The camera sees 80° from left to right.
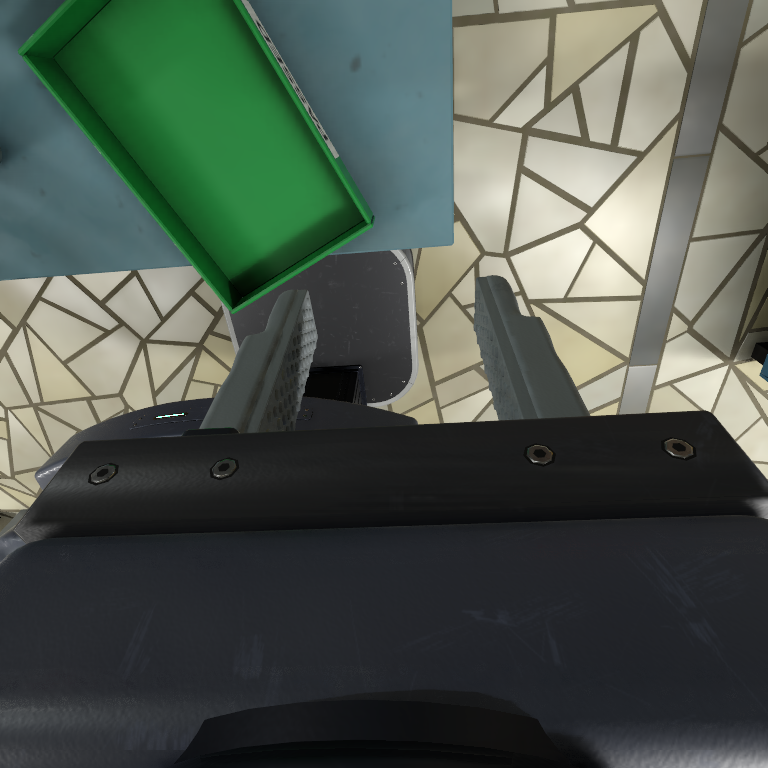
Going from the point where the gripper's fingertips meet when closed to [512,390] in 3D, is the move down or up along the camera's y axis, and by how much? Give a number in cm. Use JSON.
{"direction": "down", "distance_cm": 2.8}

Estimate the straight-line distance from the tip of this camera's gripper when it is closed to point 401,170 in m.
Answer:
0.285

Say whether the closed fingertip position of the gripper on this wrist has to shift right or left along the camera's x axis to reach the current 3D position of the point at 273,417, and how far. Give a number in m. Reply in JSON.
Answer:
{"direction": "left", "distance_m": 0.030}

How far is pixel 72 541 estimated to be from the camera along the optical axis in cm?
6.6

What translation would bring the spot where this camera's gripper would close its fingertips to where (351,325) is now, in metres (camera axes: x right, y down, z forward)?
(-0.084, -0.119, 0.976)

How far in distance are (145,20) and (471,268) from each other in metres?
1.056

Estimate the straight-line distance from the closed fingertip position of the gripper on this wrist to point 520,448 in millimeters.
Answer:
98

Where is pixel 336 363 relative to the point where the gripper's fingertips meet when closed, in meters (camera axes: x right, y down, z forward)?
(-0.128, -0.027, 1.033)

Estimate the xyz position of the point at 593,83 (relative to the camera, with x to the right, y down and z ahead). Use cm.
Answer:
(49.2, -70.5, 107.1)

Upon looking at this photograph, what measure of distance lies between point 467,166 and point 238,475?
4.137ft

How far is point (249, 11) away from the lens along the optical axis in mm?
325

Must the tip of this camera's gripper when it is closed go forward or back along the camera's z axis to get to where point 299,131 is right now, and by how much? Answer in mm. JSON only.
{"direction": "forward", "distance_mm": 220}

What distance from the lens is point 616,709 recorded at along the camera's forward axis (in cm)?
4.4

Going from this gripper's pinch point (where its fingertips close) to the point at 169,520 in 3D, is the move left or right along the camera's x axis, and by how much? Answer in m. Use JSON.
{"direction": "left", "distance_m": 0.035}

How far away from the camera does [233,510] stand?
68 millimetres

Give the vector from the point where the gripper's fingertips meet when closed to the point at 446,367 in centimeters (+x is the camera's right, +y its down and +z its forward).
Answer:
(19.9, -2.7, 131.5)

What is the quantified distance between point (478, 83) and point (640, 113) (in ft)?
1.310

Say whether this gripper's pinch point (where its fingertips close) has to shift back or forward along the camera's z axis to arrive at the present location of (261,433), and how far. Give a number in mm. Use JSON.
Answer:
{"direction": "back", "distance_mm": 81}

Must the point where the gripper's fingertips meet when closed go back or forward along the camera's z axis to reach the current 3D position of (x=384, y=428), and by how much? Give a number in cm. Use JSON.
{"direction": "back", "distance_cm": 8.3}

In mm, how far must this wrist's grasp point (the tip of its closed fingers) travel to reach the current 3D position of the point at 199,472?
102
